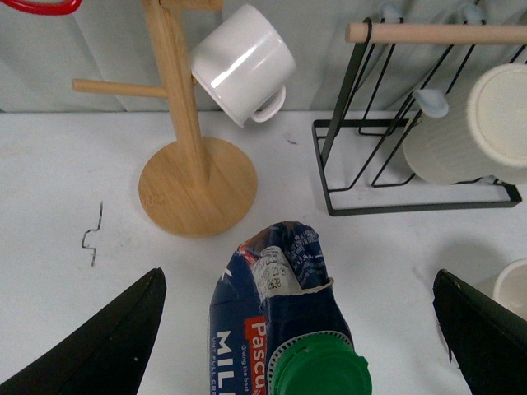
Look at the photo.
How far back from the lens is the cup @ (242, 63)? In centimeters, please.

That's 24.2 cm.

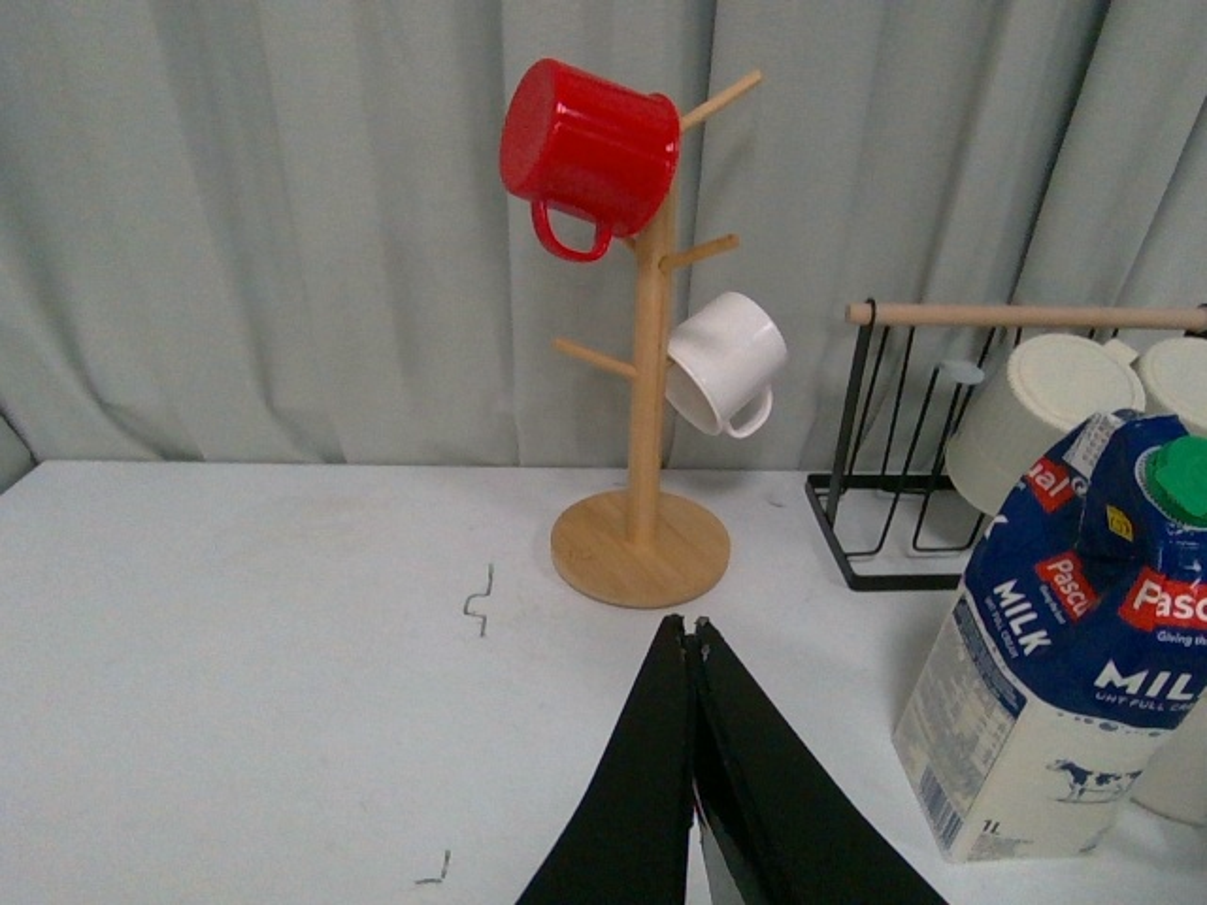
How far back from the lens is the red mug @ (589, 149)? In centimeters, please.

That's 36.1 cm.

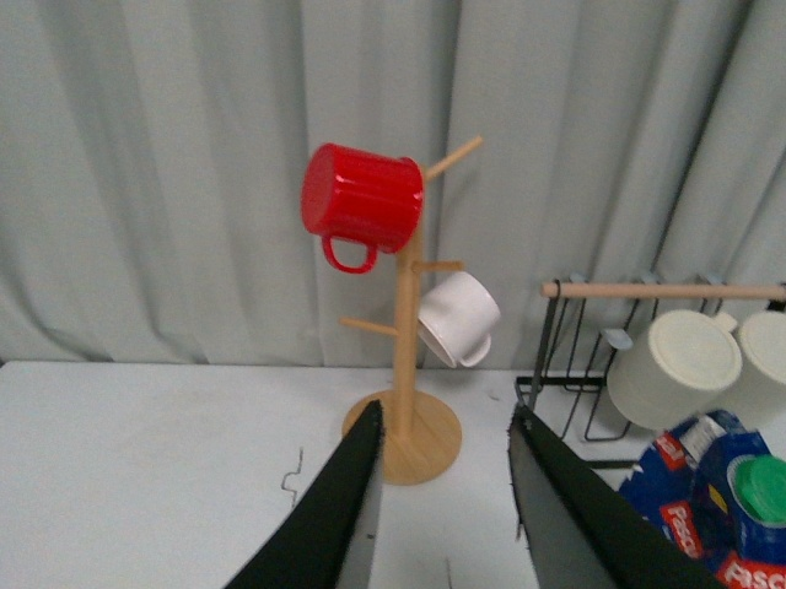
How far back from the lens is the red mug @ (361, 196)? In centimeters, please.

That's 34.1 cm.

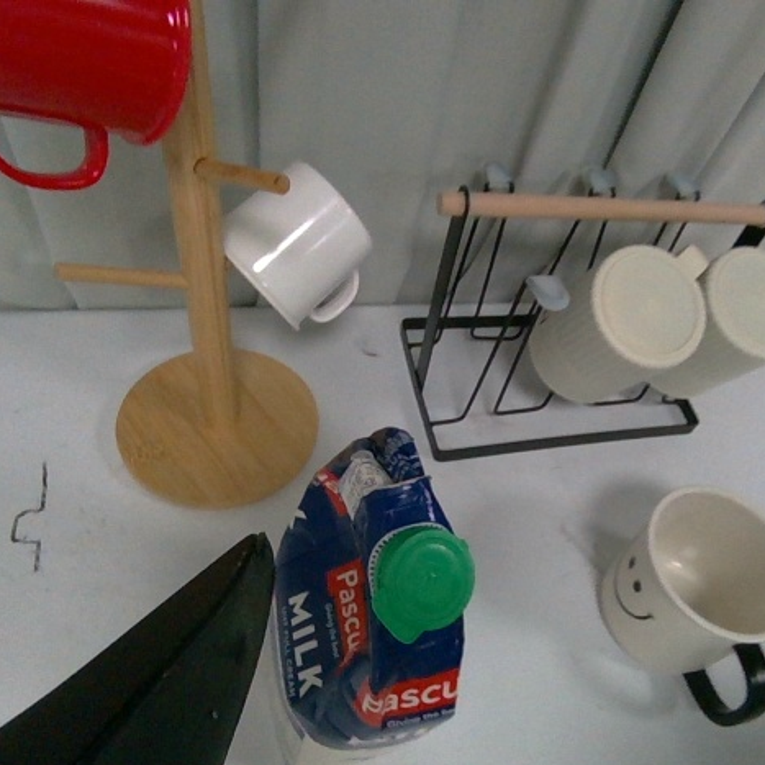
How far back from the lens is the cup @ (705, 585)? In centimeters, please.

That's 43.9 cm.

